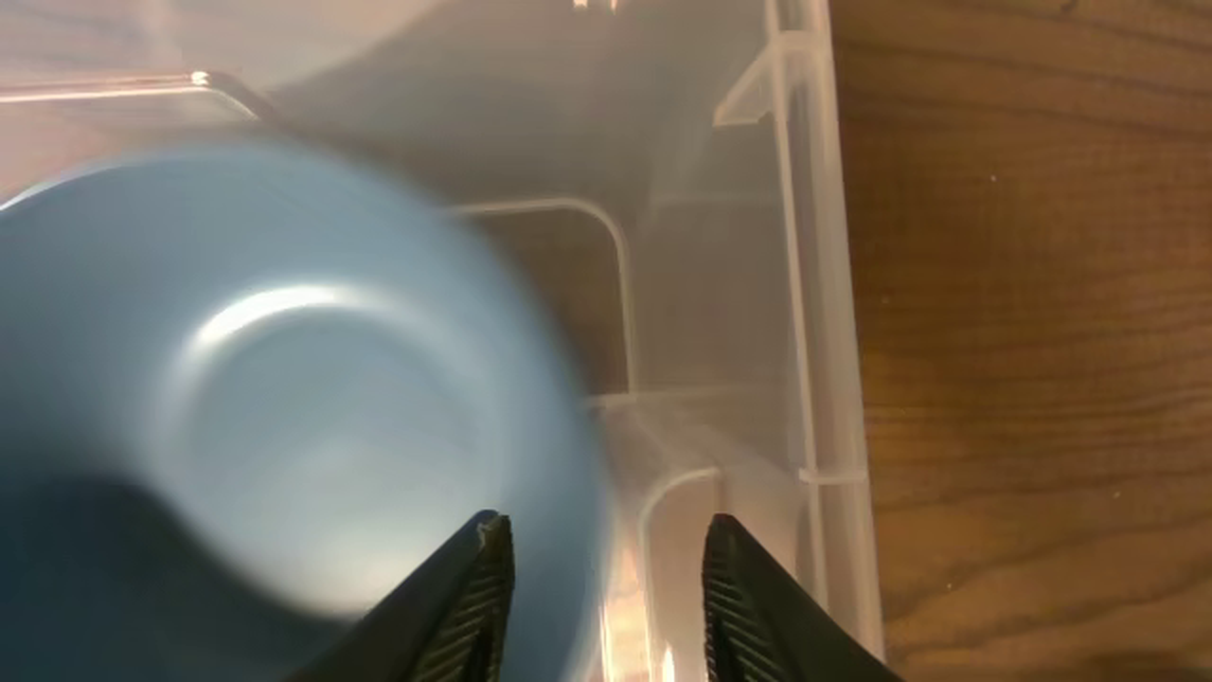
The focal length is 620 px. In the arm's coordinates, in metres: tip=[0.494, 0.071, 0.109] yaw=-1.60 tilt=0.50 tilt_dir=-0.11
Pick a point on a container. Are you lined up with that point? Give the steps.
Container: at (612, 125)
Going straight down, the gripper lands at: (586, 465)
Offset right in the image ≈ 0.008 m
Offset up in the image ≈ 0.118 m
Image right, in the arm's axes = (cos(yaw), sin(yaw)) = (cos(-1.60), sin(-1.60)) = (-0.029, -1.000)
Image up, in the arm's axes = (-sin(yaw), cos(yaw)) = (1.000, -0.029)
Move = offset right * image right + offset up * image up = 0.008 * (-0.029, -1.000) + 0.118 * (1.000, -0.029) = (0.118, -0.011) m
Target = tip + move = (0.494, 0.071) + (0.118, -0.011) = (0.612, 0.060) m
Length of the move = sqrt(0.118^2 + (-0.011)^2) = 0.119 m
Lined up (within 0.02 m)? 0.119 >= 0.02, so no
